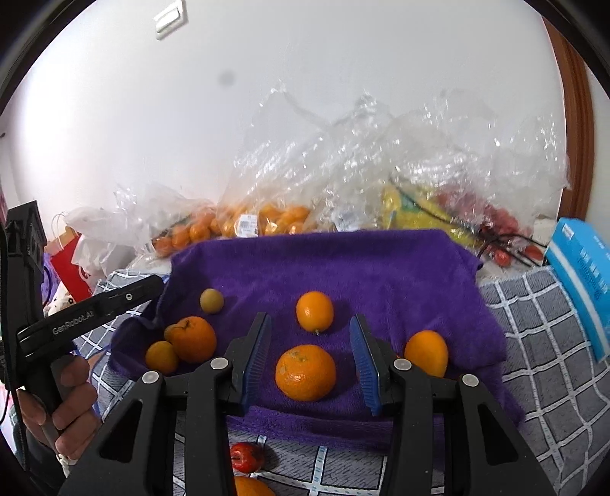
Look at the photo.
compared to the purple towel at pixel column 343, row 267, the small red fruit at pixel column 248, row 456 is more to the left in this shot.
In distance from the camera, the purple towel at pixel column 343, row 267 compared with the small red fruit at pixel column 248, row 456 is farther.
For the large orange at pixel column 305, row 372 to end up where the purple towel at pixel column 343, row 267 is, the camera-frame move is 41 mm right, 63 mm up and 125 mm forward.
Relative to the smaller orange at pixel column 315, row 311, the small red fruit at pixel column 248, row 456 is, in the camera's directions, 43 mm left, 81 mm down and 84 mm back.
